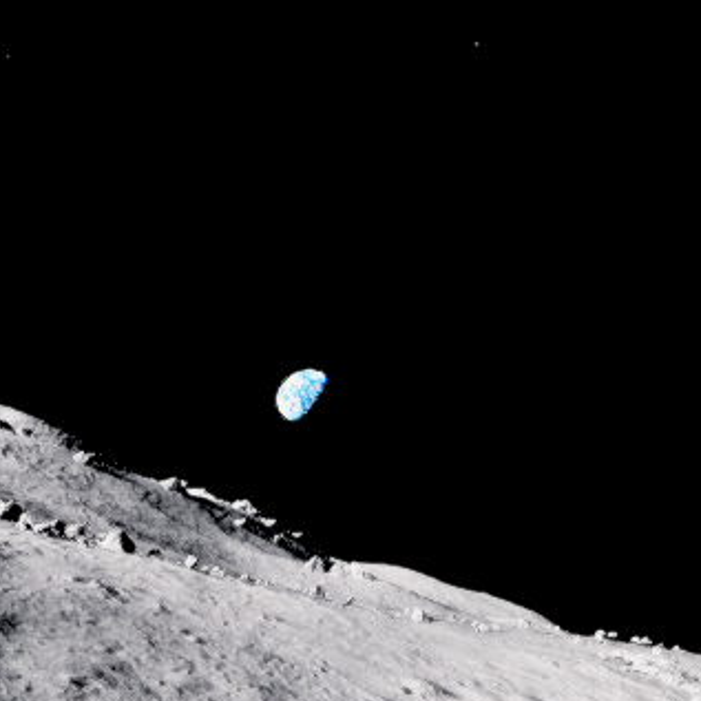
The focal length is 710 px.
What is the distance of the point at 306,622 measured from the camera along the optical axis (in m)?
24.1

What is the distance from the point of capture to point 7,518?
157 ft

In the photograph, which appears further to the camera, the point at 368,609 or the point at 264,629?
the point at 368,609

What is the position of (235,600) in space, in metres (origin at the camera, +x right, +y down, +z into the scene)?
(-4.10, 9.43, 25.77)

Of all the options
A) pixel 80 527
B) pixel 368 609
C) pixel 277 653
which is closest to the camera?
pixel 277 653

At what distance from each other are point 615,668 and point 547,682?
14.7 ft

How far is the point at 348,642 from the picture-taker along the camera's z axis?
22.0 m

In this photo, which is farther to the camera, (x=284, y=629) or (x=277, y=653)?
(x=284, y=629)

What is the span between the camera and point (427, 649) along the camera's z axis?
2342 cm

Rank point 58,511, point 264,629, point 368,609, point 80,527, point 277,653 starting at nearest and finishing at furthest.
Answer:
1. point 277,653
2. point 264,629
3. point 368,609
4. point 80,527
5. point 58,511

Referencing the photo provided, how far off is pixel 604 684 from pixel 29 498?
7226cm

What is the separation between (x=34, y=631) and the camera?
45.1 feet

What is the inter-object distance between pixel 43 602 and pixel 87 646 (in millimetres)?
3646

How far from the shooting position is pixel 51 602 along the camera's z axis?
56.0 ft

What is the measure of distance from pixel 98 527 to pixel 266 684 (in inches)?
2638

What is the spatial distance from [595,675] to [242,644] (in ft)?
42.4

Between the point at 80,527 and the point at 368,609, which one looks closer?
the point at 368,609

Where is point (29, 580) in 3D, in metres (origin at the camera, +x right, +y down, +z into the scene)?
(-8.42, 6.33, 19.27)

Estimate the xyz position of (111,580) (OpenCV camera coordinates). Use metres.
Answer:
(-7.65, 7.73, 23.30)

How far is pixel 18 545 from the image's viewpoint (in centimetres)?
2651

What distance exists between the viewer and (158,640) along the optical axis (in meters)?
16.1

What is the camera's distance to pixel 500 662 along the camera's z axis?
76.2 feet

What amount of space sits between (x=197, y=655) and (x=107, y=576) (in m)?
9.73
